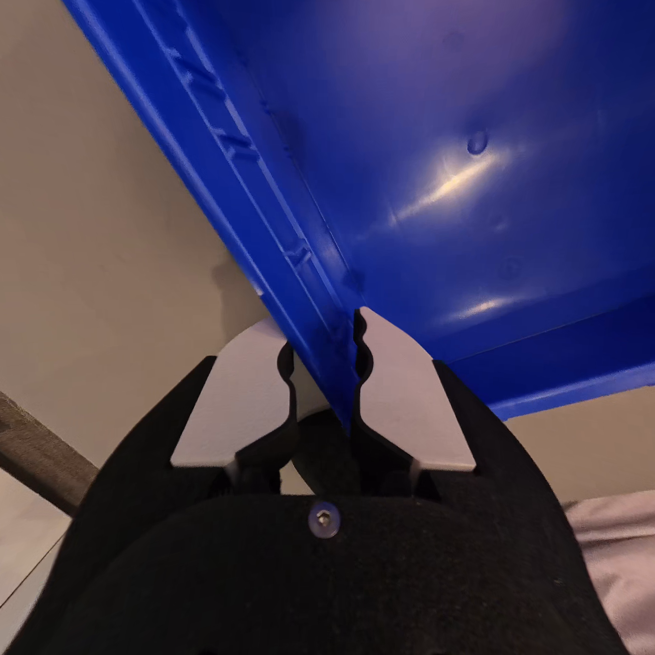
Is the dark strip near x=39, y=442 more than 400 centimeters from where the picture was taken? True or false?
False.
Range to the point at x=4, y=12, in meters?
Approx. 0.146 meters.
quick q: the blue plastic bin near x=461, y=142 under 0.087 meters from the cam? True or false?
False.
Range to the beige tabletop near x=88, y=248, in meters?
Approx. 0.204 meters.
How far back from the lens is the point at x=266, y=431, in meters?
Approx. 0.069 meters.
